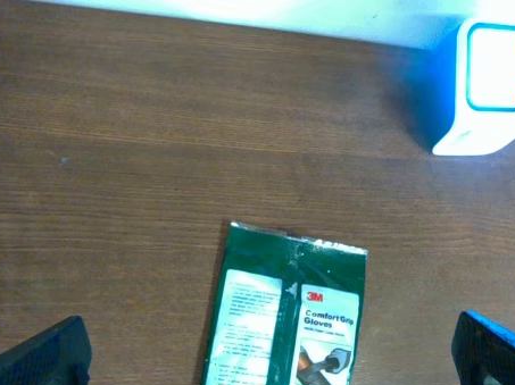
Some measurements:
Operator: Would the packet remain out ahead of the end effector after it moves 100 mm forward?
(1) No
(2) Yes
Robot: 2
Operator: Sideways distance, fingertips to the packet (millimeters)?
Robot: 12 mm right.
